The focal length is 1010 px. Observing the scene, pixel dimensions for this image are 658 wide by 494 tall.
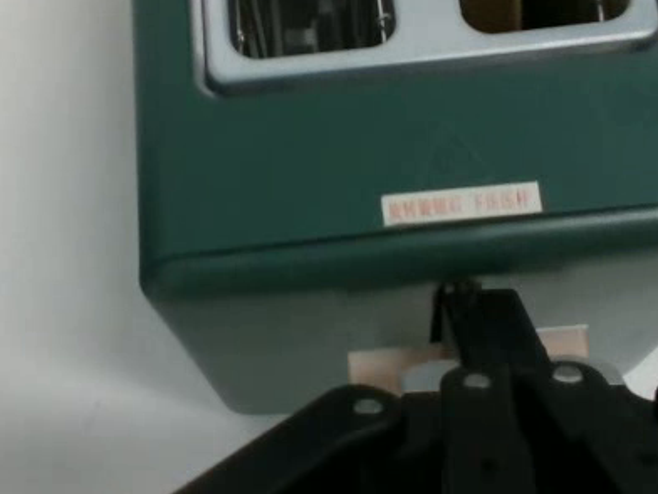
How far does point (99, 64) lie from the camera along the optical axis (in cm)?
38.5

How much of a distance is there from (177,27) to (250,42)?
0.80 inches

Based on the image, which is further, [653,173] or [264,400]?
[264,400]

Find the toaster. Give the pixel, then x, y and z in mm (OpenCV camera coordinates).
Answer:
(455,128), at (25, -23, 196)

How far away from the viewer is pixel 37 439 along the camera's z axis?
1.117ft

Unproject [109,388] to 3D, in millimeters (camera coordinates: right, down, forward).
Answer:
(-74, 48, 345)

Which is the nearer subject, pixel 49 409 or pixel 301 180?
pixel 301 180

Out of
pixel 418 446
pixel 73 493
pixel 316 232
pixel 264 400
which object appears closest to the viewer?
pixel 418 446

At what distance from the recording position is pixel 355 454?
5.36 inches

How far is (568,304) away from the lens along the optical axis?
22.7 cm

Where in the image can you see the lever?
(430, 377)

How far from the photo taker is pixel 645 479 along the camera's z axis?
116 mm

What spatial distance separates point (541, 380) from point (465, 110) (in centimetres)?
6.7

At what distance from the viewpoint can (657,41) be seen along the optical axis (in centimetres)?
20.4

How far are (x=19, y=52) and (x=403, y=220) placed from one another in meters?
0.247

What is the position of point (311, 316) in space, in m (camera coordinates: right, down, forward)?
(-0.004, 0.015, 0.214)

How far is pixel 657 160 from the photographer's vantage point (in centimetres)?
19.4

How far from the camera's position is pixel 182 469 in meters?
0.335

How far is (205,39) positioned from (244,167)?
3.0 cm
